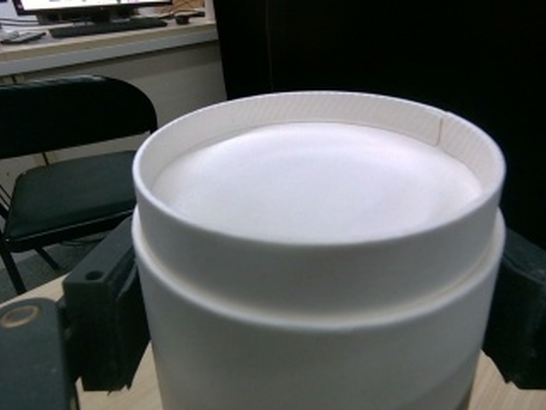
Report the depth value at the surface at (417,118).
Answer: 0.092 m
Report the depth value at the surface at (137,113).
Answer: 0.866 m
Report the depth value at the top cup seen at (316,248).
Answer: 0.047 m
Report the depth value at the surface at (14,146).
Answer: 0.810 m
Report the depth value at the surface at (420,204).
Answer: 0.072 m
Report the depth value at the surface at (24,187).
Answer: 1.067 m
